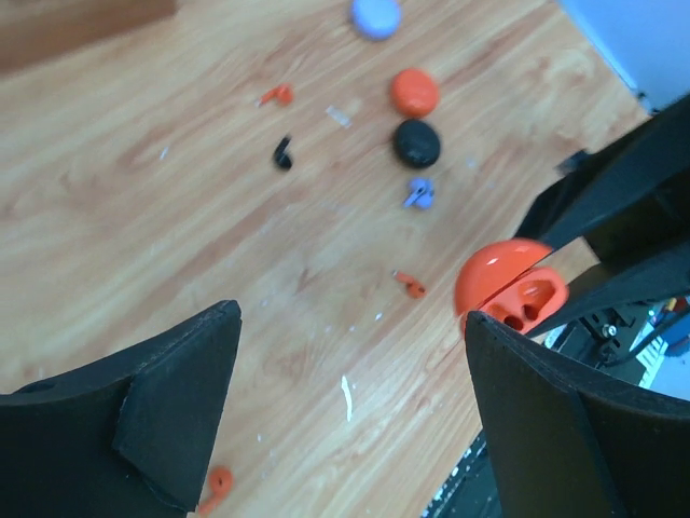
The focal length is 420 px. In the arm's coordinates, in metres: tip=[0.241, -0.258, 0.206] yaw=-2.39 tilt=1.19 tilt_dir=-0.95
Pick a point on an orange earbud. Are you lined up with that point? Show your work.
Orange earbud: at (284, 94)
Going straight down, the gripper lands at: (273, 355)
Offset right in the picture ≈ -0.010 m, after correcting for the viewing angle (in raw pixels, the point is right of the landing spot)
Offset up in the picture ≈ 0.222 m
Picture right, in the arm's axes = (cos(yaw), sin(yaw)) = (cos(-2.39), sin(-2.39)) = (-0.731, -0.683)
Picture up, in the arm's axes = (-sin(yaw), cos(yaw)) = (0.683, -0.731)
Move = offset right × picture right + offset up × picture up = -0.010 × (-0.731, -0.683) + 0.222 × (0.683, -0.731) = (0.159, -0.155) m
Goal = tip + move = (0.241, -0.258) + (0.159, -0.155) = (0.400, -0.413) m
Distance to move = √(0.159² + (-0.155)²) = 0.222 m
Lined up (within 0.02 m)? 0.222 ≥ 0.02, so no
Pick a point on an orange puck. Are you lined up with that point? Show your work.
Orange puck: at (415, 94)
Going straight down, the gripper lands at: (273, 355)
Offset right in the picture ≈ 0.113 m
Offset up in the picture ≈ 0.250 m
Picture right, in the arm's axes = (cos(yaw), sin(yaw)) = (cos(-2.39), sin(-2.39)) = (-0.731, -0.683)
Picture up, in the arm's axes = (-sin(yaw), cos(yaw)) = (0.683, -0.731)
Move = offset right × picture right + offset up × picture up = 0.113 × (-0.731, -0.683) + 0.250 × (0.683, -0.731) = (0.088, -0.260) m
Goal = tip + move = (0.241, -0.258) + (0.088, -0.260) = (0.329, -0.518) m
Distance to move = √(0.088² + (-0.260)²) = 0.274 m
Lined up (within 0.02 m)? 0.274 ≥ 0.02, so no
